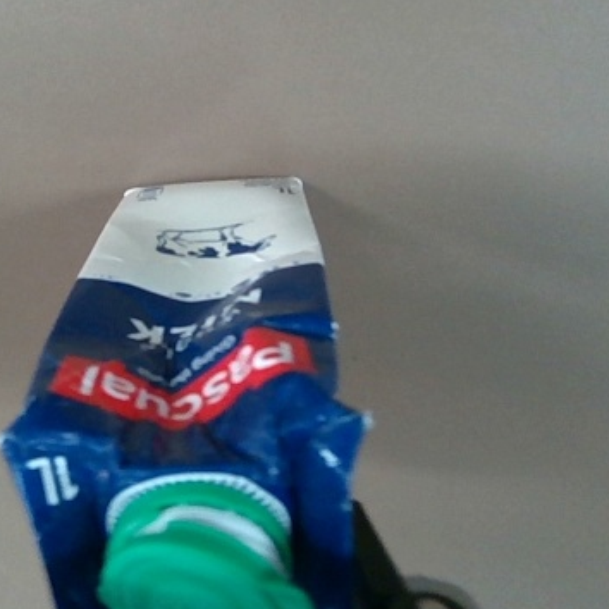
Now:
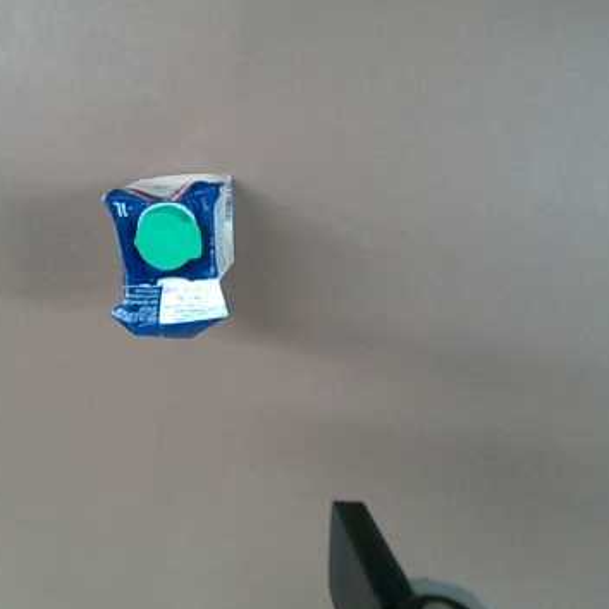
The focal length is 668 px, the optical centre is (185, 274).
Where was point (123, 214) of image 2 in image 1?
[60, 490]
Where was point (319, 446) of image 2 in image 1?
hidden
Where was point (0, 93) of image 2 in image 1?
out of view
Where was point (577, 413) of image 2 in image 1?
out of view
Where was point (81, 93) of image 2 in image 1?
[3, 24]
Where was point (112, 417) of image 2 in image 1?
hidden
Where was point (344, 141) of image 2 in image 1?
[522, 112]
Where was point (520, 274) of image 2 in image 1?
out of view
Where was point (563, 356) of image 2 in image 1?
out of view
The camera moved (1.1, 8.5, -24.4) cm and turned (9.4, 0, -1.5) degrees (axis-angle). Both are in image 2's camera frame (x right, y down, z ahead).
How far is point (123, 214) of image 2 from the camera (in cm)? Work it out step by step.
Match in image 1: (60, 490)
Lens distortion: small
Without the rotation = (60, 490) rotated by (-9.4, 0, 1.5) degrees = (44, 615)
Parallax in y = 615 - 214 = 401 px
Pixels from centre = 615 - 274 = 341 px
Depth = (focal length × move down - pixels from centre × move ahead) / parallax = (668 × 8.5 - 341 × (-24.4)) / 401 = (5678 - (-8320.4)) / 401 = 13998.4 / 401 = 34.9 cm
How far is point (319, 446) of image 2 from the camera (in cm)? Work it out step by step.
Match in image 1: hidden, so can't triangulate
Estimated depth ≈ 55.2 cm
